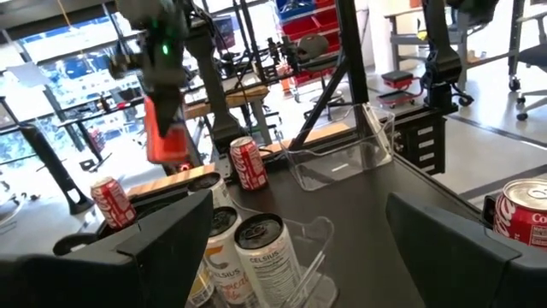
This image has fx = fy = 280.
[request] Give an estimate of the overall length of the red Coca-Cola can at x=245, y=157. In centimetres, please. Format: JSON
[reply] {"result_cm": 13.5}
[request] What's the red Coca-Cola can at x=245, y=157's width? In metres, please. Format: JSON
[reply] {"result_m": 0.069}
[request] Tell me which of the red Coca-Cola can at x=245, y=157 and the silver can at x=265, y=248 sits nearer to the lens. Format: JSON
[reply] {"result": "silver can"}
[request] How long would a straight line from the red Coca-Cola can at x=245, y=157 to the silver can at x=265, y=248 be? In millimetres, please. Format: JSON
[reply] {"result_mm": 420}
